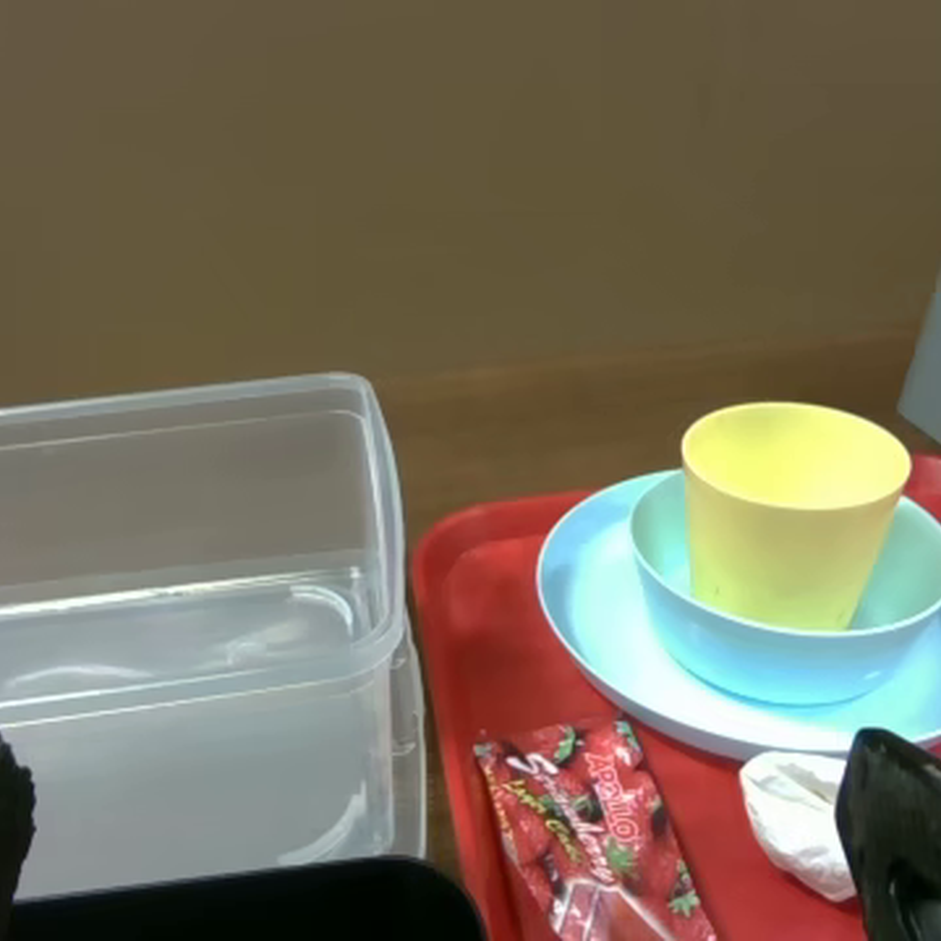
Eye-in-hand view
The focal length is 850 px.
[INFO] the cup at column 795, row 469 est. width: 3 inches
